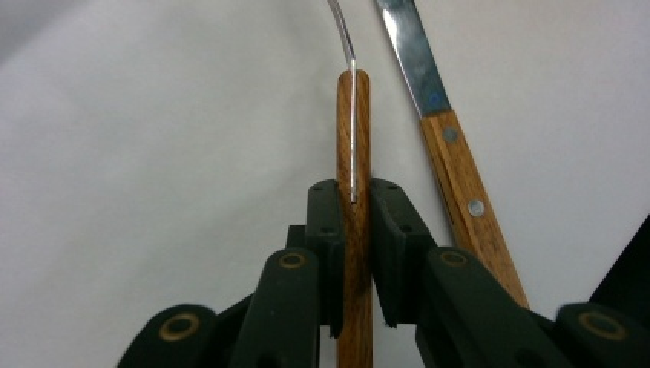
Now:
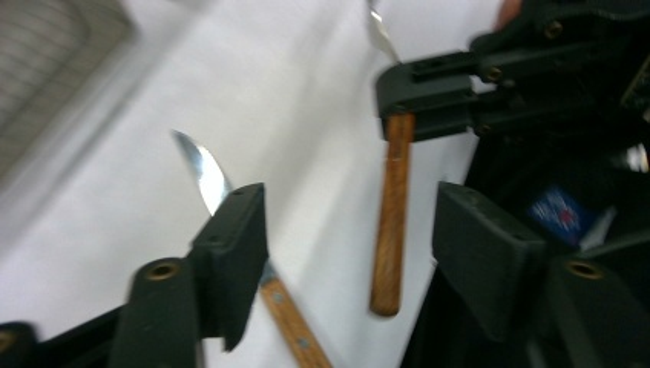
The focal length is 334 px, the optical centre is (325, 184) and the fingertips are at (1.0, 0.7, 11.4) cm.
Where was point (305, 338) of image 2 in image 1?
[480, 201]
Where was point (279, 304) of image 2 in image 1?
[451, 143]
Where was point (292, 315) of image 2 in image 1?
[465, 163]
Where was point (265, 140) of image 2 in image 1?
out of view
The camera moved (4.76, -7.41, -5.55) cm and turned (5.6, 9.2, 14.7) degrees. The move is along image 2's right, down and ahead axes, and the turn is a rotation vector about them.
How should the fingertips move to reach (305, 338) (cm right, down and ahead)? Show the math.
Match in image 1: (480, 201)
Lens distortion: small
With the camera's turn undone = (480, 201) rotated by (-5.6, -9.2, -14.7) degrees = (423, 200)
Parallax in y = 200 - 338 = -138 px
Pixels from centre = 200 - 184 = 16 px
Depth = (focal length * move down - pixels from centre * move ahead) / parallax = (334 * (-7.41) - 16 * (-5.55)) / (-138) = (-2474.94 - (-88.8)) / (-138) = -2386.14 / (-138) = 17.3 cm
Right of the camera = (x - centre x) * depth / focal length = (305 - 325) * 17.3 / 334 = -1.0 cm
Down from the camera = (y - centre y) * depth / focal length = (338 - 184) * 17.3 / 334 = 8.0 cm
From the fingertips = (right, down, depth) - fingertips = (-1.0, 8.0, 17.3) - (1.0, 0.7, 11.4) = (-2.0, 7.3, 5.9) cm
Between the fingers? no
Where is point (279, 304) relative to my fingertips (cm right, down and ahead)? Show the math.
Match in image 1: (451, 143)
Lens distortion: small
With the camera's turn undone = (451, 143) rotated by (-5.6, -9.2, -14.7) degrees = (383, 154)
Parallax in y = 154 - 304 = -150 px
Pixels from centre = 154 - 184 = -30 px
Depth = (focal length * move down - pixels from centre * move ahead) / parallax = (334 * (-7.41) - (-30) * (-5.55)) / (-150) = (-2474.94 - 166.5) / (-150) = -2641.44 / (-150) = 17.6 cm
Right of the camera = (x - centre x) * depth / focal length = (279 - 325) * 17.6 / 334 = -2.4 cm
Down from the camera = (y - centre y) * depth / focal length = (304 - 184) * 17.6 / 334 = 6.3 cm
From the fingertips = (right, down, depth) - fingertips = (-2.4, 6.3, 17.6) - (1.0, 0.7, 11.4) = (-3.4, 5.6, 6.2) cm
Between the fingers? no
